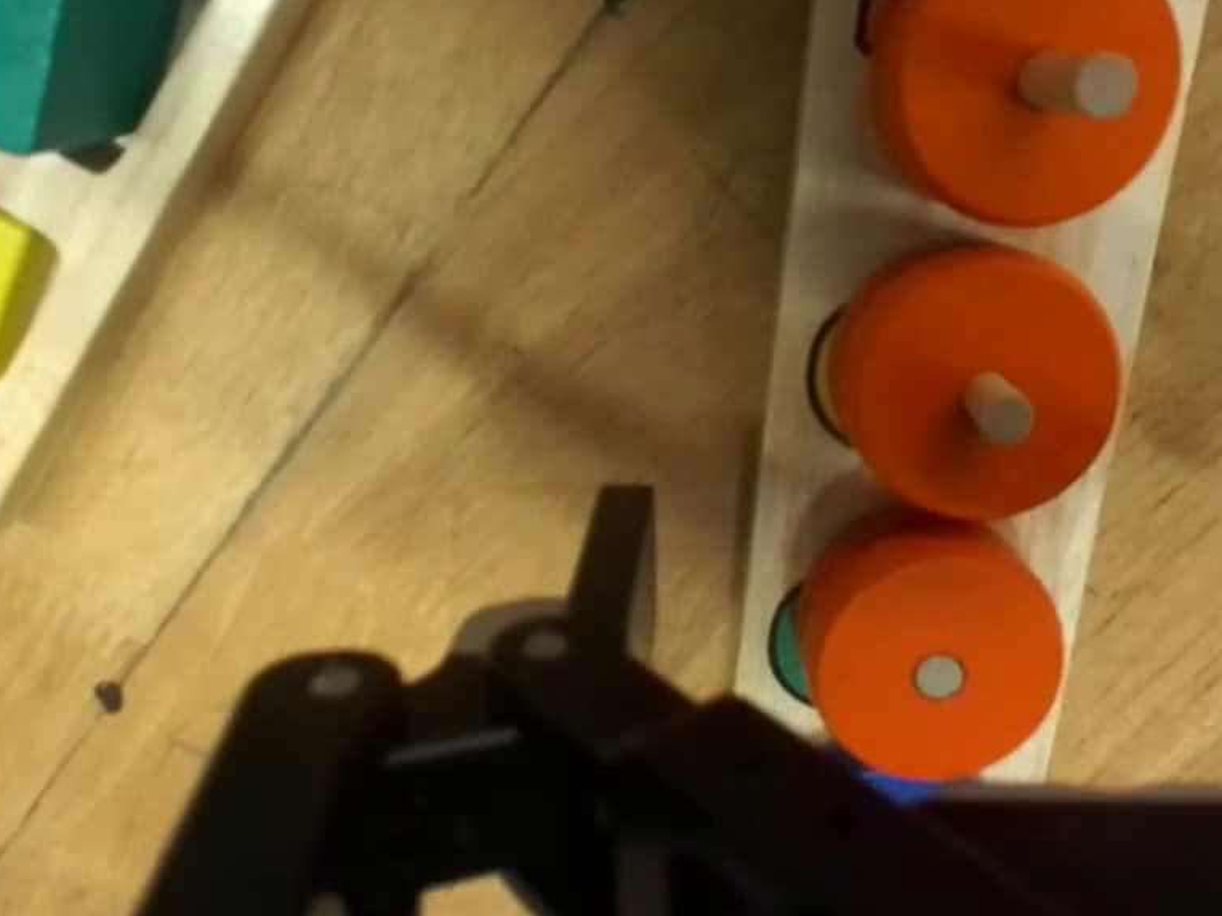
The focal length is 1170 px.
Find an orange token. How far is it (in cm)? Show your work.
Position in the image: (1029, 44)
Edges: (886, 147), (1168, 6)
Size in the image = sqrt((1168 - 886)^2 + (147 - 6)^2) = 315 px
Actual size ≈ 3.7 cm
Depth = focal length * actual size / size in the image = 1170 * 3.7 / 315 = 13.7 cm
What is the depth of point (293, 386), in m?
0.184
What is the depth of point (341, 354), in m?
0.183
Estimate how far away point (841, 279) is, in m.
0.169
